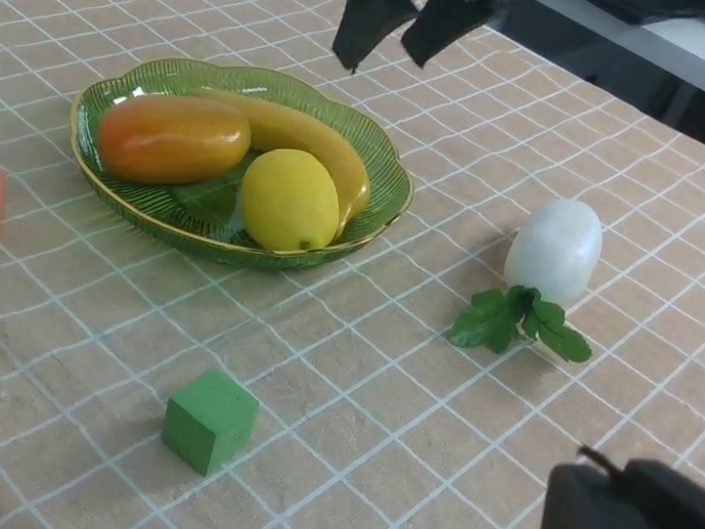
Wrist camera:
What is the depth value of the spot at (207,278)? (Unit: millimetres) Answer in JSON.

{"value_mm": 569}

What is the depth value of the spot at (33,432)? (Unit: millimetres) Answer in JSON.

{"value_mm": 444}

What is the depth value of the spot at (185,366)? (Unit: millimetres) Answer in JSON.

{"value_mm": 506}

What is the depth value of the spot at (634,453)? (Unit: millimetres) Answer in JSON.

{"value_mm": 553}

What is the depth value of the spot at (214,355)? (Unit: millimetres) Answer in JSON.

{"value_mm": 518}

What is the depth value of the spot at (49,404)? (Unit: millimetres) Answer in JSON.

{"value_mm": 460}

